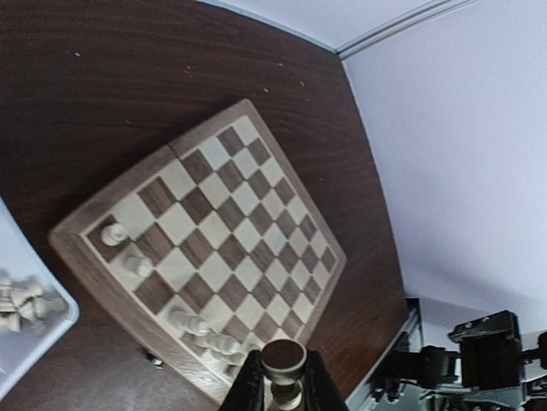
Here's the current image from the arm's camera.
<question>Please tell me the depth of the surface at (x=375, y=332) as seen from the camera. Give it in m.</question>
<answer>0.528</answer>
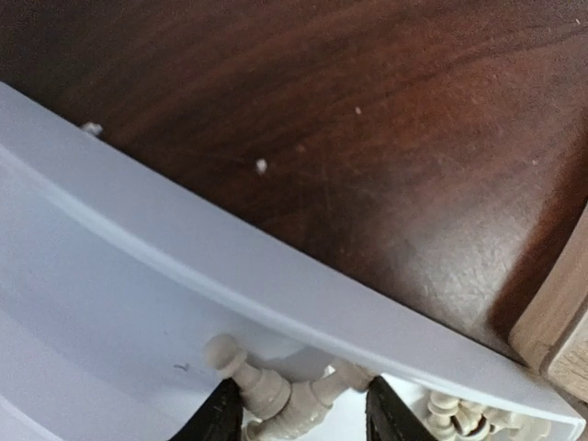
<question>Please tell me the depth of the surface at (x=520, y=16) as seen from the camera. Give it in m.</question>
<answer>0.074</answer>
